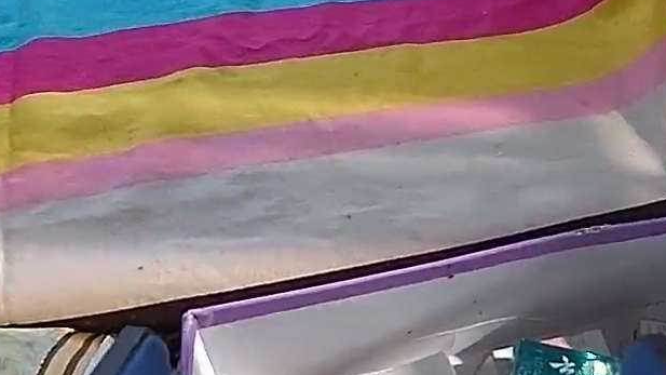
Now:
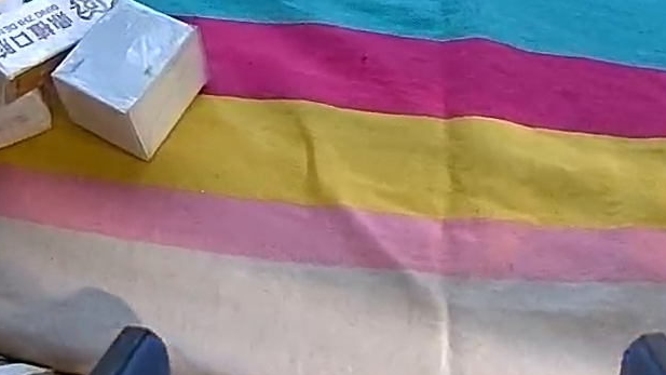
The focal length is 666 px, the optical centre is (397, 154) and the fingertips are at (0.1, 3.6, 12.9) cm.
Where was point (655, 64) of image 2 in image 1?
[189, 16]
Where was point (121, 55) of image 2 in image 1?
out of view
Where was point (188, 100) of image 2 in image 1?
out of view
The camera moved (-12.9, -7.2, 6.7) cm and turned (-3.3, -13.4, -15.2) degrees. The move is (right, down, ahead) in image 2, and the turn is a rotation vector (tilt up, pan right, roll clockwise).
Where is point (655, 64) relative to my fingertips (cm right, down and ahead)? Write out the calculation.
In image 1: (189, 16)
Lens distortion: too large to triangulate
Depth ≈ 29.8 cm
Right of the camera ≈ 12.3 cm
Down from the camera ≈ -4.3 cm
Offset = (right, down, depth) - fingertips = (12.3, -4.3, 29.8) - (0.1, 3.6, 12.9) = (12.2, -7.9, 16.9) cm
Between the fingers? no
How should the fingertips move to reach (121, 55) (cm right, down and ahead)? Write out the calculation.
In image 1: out of view, so can't triangulate
Depth ≈ 22.6 cm
Right of the camera ≈ -10.0 cm
Down from the camera ≈ -3.6 cm
Offset = (right, down, depth) - fingertips = (-10.0, -3.6, 22.6) - (0.1, 3.6, 12.9) = (-10.1, -7.2, 9.7) cm
Between the fingers? no
